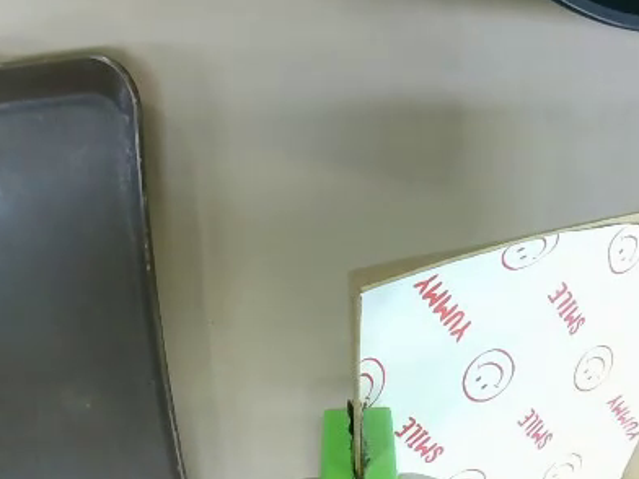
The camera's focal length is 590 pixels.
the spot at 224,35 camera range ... 0.286 m
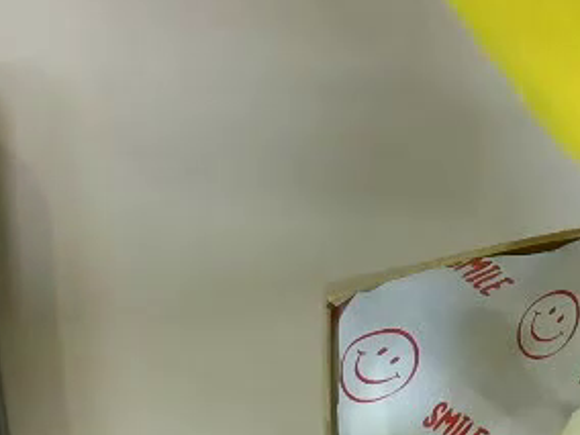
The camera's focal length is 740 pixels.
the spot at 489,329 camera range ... 0.149 m
